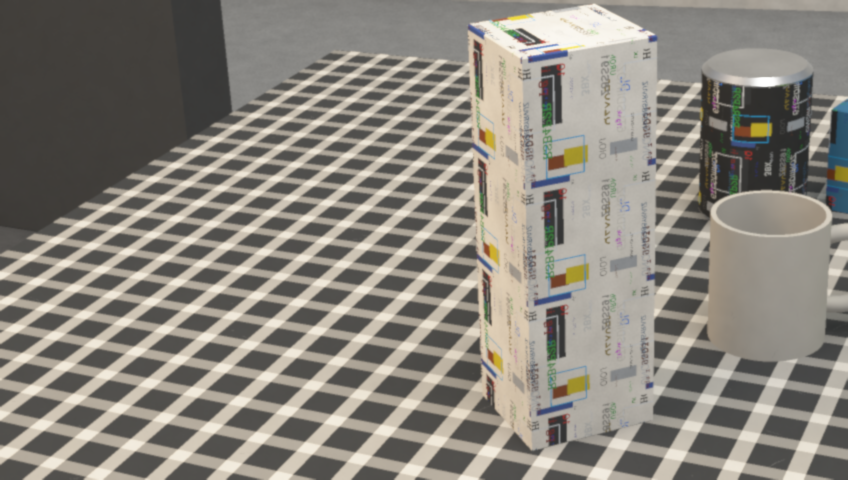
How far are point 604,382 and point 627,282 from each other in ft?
0.19

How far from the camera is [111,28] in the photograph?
2.76 metres

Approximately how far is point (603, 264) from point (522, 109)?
0.329 feet

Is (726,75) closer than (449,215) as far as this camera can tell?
Yes

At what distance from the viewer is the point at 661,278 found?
3.300 feet

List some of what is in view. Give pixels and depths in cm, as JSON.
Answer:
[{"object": "box", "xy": [565, 220], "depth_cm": 77.6}]

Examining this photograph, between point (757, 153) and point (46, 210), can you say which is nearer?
point (757, 153)

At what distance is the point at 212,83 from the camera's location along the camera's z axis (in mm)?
2832

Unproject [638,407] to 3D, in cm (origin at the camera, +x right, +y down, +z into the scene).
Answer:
(11.5, 9.0, 83.7)

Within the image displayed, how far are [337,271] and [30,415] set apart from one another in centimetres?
24.1

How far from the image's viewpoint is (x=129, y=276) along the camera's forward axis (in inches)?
41.34

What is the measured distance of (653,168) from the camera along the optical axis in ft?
2.57

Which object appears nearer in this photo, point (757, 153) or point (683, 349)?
point (683, 349)

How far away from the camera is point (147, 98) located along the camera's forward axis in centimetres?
278.3

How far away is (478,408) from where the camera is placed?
34.09 inches

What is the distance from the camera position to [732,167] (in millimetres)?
1049

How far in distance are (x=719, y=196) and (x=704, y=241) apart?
34mm

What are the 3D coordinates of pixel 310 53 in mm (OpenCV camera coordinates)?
(-294, -483, 4028)
